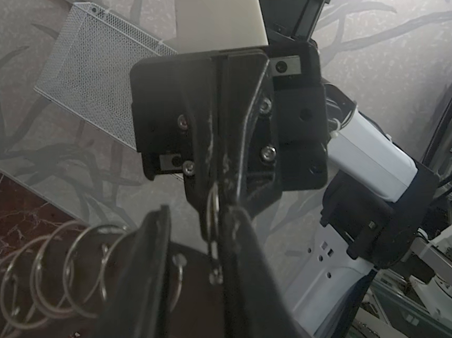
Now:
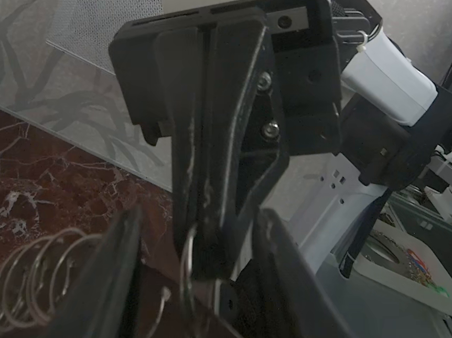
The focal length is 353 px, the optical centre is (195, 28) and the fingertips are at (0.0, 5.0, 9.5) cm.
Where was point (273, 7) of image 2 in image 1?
[272, 53]
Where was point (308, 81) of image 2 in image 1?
[300, 119]
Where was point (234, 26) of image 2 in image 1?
[243, 58]
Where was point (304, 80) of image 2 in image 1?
[296, 118]
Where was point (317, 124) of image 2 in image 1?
[307, 159]
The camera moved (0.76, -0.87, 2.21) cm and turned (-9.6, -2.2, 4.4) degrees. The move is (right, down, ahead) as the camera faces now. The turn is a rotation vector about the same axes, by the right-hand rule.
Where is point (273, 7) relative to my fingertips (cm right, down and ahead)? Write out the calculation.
In image 1: (272, 53)
Lens distortion: small, but non-square pixels can throw off triangulation
Depth by eye ≈ 15.8 cm
Right of the camera = (x - centre x) × depth / focal length = (273 - 195) × 15.8 / 353 = 3.5 cm
Down from the camera = (y - centre y) × depth / focal length = (7 - 28) × 15.8 / 353 = -0.9 cm
From the fingertips = (right, down, depth) - fingertips = (3.5, -0.9, 15.8) - (0.0, 5.0, 9.5) = (3.5, -5.9, 6.3) cm
If I closed now, would that point be between the fingertips? no
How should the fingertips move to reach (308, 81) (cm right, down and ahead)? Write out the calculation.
In image 1: (300, 119)
Lens distortion: small, but non-square pixels can throw off triangulation
Depth by eye ≈ 15.9 cm
Right of the camera ≈ 5.1 cm
Down from the camera ≈ 2.2 cm
From the fingertips = (right, down, depth) - fingertips = (5.1, 2.2, 15.9) - (0.0, 5.0, 9.5) = (5.1, -2.8, 6.4) cm
If I closed now, would that point be between the fingertips? no
